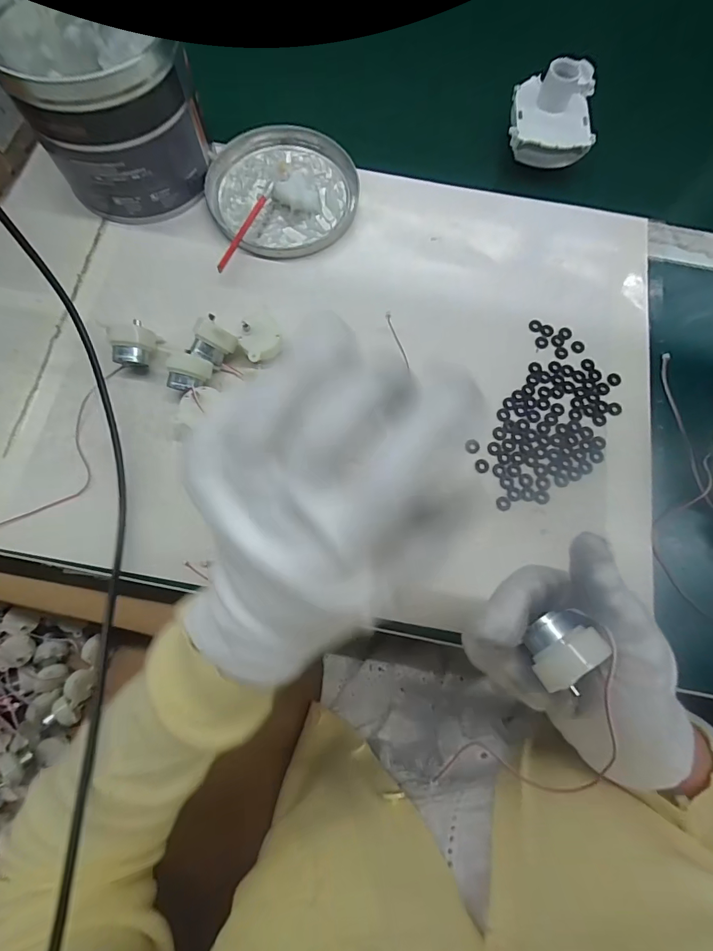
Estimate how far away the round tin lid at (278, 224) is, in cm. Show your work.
Edge pixels: (204, 192), (359, 192)
True size ≈ 13.8 cm
Size in pixels = 359 − 204 = 155 px
Focal length ≈ 400 px
Distance from the camera = focal length × true size / size in pixels = 400 × 13.8 / 155 = 35.6 cm
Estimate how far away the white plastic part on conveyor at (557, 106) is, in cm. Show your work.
Edge pixels: (555, 58), (555, 169)
True size ≈ 10.1 cm
Size in pixels = 169 − 58 = 111 px
Distance from the camera = focal length × true size / size in pixels = 400 × 10.1 / 111 = 36.4 cm
